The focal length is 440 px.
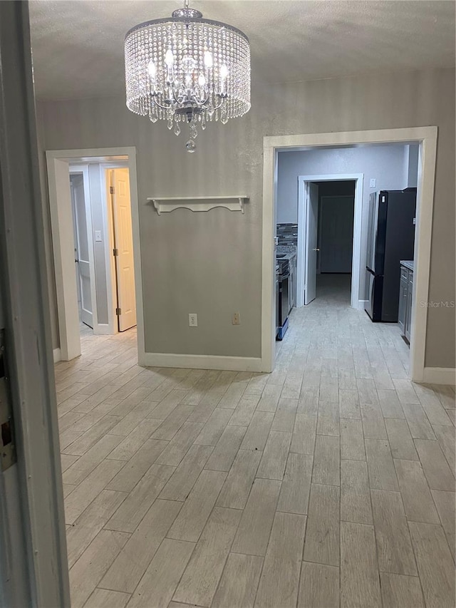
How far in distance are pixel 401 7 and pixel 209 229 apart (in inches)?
81.8

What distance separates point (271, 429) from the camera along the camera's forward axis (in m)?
2.82

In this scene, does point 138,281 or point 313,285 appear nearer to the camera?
point 138,281

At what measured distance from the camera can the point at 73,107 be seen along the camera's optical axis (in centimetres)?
387

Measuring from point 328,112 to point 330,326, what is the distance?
9.10 ft

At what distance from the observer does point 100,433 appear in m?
2.79

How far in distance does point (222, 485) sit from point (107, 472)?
0.64 m

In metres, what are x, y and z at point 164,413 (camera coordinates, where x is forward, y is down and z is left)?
(3.09, 0.77, 0.45)

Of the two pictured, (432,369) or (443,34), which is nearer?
(443,34)

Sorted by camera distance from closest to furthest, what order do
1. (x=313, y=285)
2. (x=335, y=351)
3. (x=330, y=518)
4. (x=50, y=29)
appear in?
(x=330, y=518)
(x=50, y=29)
(x=335, y=351)
(x=313, y=285)

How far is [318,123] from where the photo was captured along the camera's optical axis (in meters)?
3.51

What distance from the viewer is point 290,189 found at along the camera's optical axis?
693cm

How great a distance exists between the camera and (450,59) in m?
3.05

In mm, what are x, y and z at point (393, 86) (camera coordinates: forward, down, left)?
(3344, -1665, -1269)

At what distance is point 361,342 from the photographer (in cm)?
476

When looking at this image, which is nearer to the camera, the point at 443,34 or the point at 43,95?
the point at 443,34

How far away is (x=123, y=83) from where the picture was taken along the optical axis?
3.45 m

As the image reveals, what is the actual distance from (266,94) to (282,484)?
116 inches

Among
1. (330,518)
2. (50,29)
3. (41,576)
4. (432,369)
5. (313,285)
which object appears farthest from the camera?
(313,285)

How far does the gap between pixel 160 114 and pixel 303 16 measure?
0.98m

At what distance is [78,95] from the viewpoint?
3729mm

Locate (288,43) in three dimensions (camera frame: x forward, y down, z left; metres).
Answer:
(2.74, -1.64, -0.38)

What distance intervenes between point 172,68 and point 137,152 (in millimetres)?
1743
